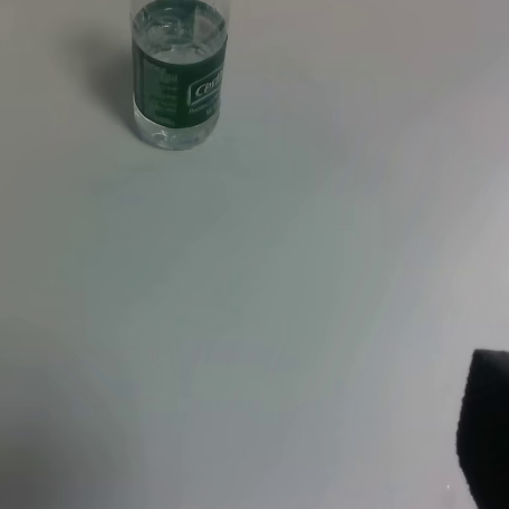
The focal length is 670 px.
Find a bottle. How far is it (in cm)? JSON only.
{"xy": [179, 75], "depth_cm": 40.0}
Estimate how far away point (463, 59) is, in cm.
53.4
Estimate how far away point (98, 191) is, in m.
0.435
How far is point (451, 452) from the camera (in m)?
0.348
